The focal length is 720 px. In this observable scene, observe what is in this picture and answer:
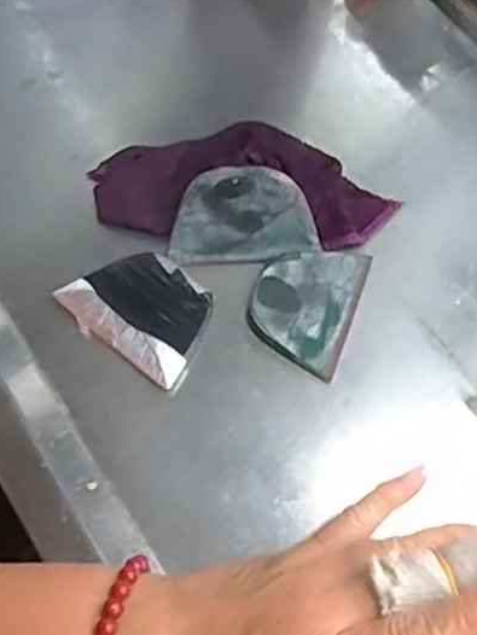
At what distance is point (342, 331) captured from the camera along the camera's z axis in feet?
1.33

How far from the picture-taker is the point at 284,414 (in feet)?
1.26

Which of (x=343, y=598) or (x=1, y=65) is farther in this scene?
(x=1, y=65)

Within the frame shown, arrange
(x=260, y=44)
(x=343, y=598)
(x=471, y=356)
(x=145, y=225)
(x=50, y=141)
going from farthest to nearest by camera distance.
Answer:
1. (x=260, y=44)
2. (x=50, y=141)
3. (x=145, y=225)
4. (x=471, y=356)
5. (x=343, y=598)

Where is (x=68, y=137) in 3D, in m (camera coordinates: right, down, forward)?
(-0.108, -0.116, 0.491)

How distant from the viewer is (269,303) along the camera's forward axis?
0.41 meters

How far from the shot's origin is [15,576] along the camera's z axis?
302 millimetres

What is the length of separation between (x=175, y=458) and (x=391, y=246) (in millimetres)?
184

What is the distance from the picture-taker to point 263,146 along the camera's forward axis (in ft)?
1.48

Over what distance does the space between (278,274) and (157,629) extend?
0.690 feet

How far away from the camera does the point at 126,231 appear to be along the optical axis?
45.2 centimetres

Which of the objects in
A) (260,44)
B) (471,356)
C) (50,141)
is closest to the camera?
(471,356)

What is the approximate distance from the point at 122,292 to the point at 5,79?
0.19 meters

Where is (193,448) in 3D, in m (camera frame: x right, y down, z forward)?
(-0.022, 0.068, 0.374)

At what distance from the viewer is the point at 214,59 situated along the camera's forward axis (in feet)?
1.81

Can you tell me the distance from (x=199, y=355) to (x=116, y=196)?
0.388 ft

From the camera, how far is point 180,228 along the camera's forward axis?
1.418ft

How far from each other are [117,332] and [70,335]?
0.093 ft

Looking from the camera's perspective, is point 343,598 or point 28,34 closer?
point 343,598

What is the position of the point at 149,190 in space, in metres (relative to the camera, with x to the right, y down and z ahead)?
(-0.053, -0.076, 0.451)

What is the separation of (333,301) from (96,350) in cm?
13.6

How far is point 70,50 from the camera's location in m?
0.53
